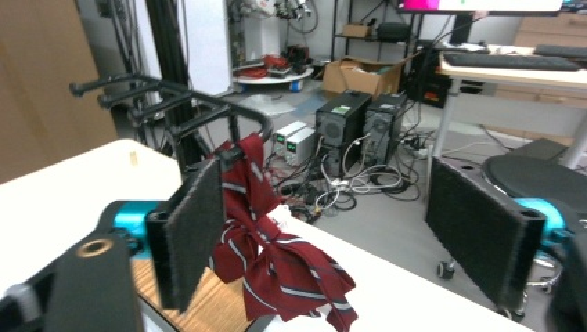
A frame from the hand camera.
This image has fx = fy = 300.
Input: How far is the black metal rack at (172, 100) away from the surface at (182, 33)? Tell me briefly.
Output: Around 1.08 meters.
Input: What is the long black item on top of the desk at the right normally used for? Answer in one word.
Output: Typing
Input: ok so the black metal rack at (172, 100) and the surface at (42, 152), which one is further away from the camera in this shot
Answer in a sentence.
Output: The farther one is the surface at (42, 152).
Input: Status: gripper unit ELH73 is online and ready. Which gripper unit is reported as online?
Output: Unit ELH73
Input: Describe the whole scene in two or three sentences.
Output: A gripper with dark padded fingers is over a white table, where a dark red striped piece of fabric hangs from a black rack with several arms. Behind it, electronic boxes and a tangle of cables sit on a grey floor. A desk with a keyboard and a dark stool on casters are on the right.
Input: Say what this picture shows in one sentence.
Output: It shows a cluttered workspace seen past a gripper's two dark fingers, with striped fabric on a black rack in front and equipment and cables on the floor behind.
